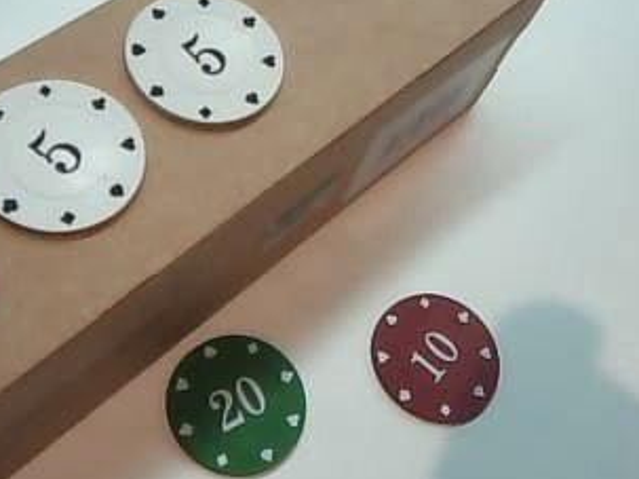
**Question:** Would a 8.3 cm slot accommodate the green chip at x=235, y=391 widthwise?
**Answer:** yes

